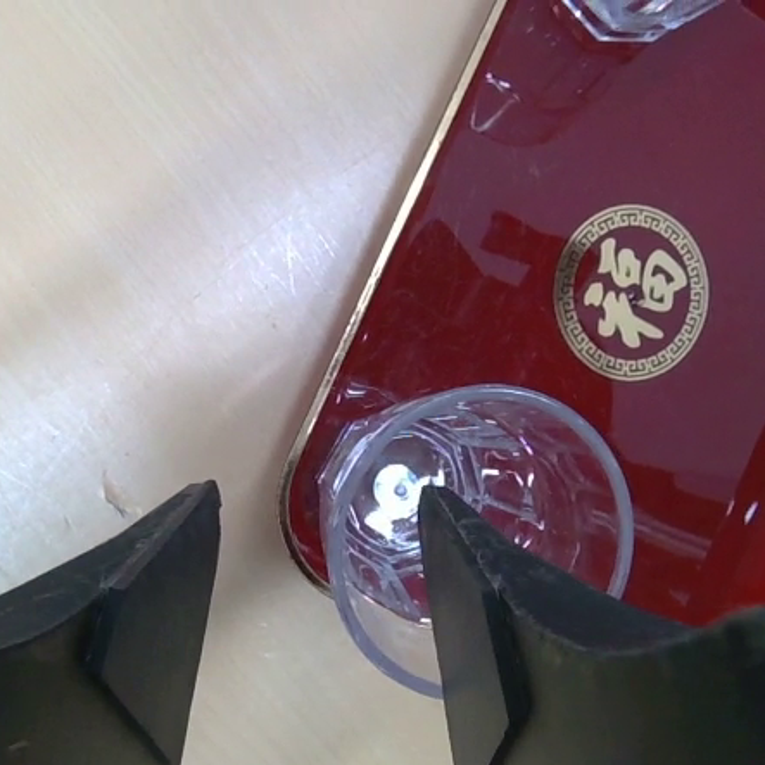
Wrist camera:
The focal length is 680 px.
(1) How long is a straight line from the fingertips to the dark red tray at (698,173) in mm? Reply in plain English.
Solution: It measures 166 mm.
